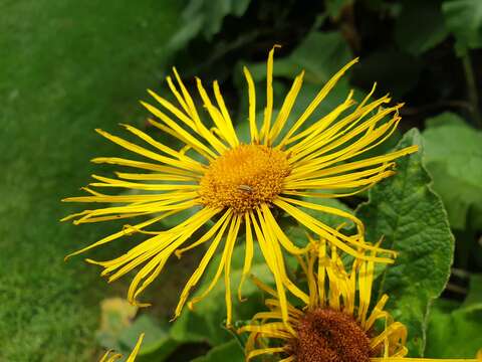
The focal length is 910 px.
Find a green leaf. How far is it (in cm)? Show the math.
Pixel: (412, 242)
Edges: (404, 136), (418, 355)
Size in the image = sqrt((418 - 404)**2 + (355 - 136)**2) = 219 px
Physical size ~ 5.9 cm
Distance = focal length * physical size / size in the image = 910 * 5.9 / 219 = 24.5 cm
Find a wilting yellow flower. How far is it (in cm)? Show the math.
Pixel: (239, 181)
Edges: (76, 223), (396, 127)
Size in the image = sqrt((396 - 76)**2 + (223 - 127)**2) = 334 px
Physical size ~ 8.2 cm
Distance = focal length * physical size / size in the image = 910 * 8.2 / 334 = 22.3 cm
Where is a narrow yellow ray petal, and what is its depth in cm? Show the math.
Pixel: (343, 167)
Edges: (286, 178), (407, 153)
Size in the image = sqrt((407 - 286)**2 + (178 - 153)**2) = 124 px
Physical size ~ 2.9 cm
Distance = focal length * physical size / size in the image = 910 * 2.9 / 124 = 21.3 cm
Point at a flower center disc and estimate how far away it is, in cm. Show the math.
Pixel: (244, 177)
Edges: (200, 194), (287, 161)
Size in the image = sqrt((287 - 200)**2 + (194 - 161)**2) = 93 px
Physical size ~ 2.3 cm
Distance = focal length * physical size / size in the image = 910 * 2.3 / 93 = 22.5 cm
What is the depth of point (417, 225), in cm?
24.6
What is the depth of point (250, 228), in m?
0.213
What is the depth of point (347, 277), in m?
0.215
